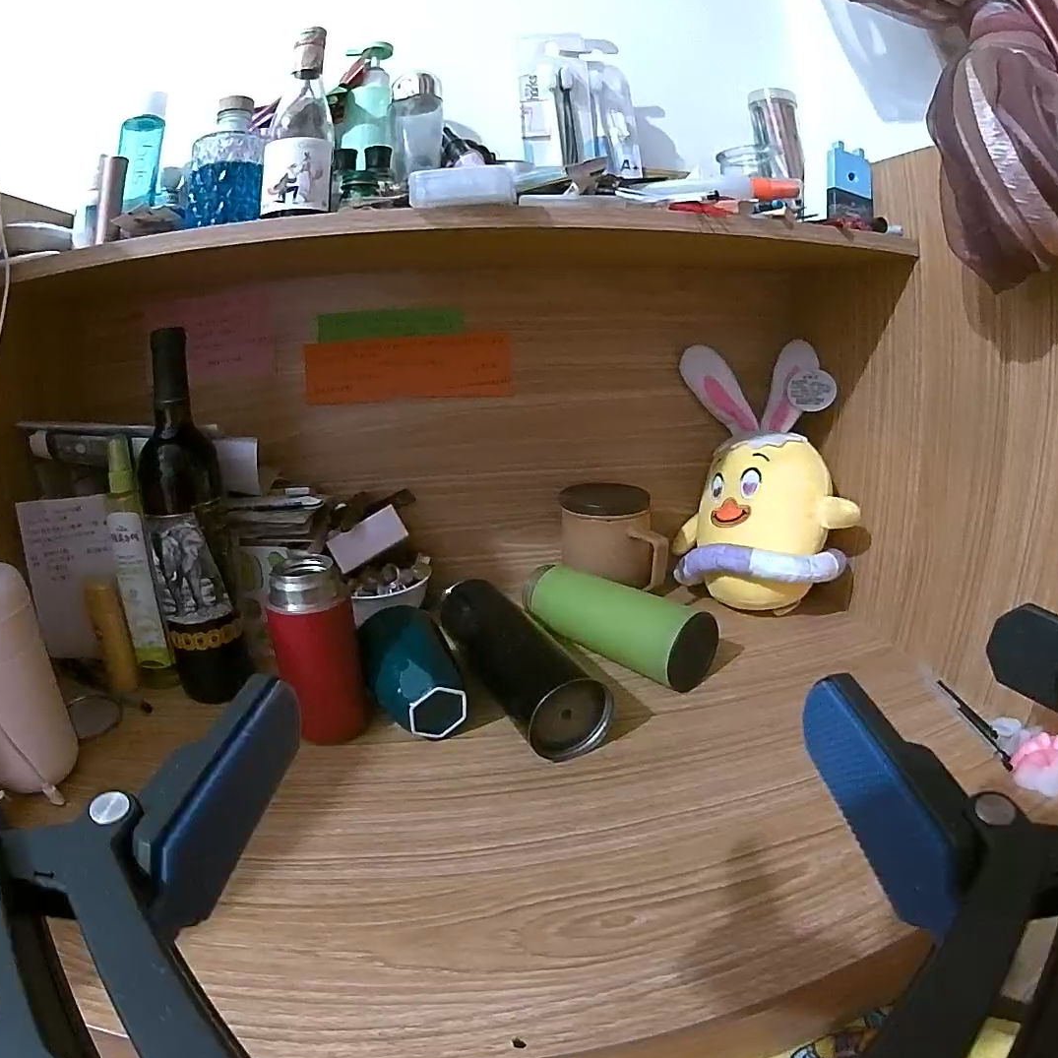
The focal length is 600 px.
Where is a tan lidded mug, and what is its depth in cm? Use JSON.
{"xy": [609, 533], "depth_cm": 56.4}
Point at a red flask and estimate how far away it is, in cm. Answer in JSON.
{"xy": [317, 650], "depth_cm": 36.6}
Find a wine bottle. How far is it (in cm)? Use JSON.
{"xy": [184, 522], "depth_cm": 38.2}
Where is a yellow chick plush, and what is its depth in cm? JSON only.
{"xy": [770, 527], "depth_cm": 53.1}
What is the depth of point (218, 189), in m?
0.337
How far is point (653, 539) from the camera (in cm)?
55.1
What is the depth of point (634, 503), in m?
0.580
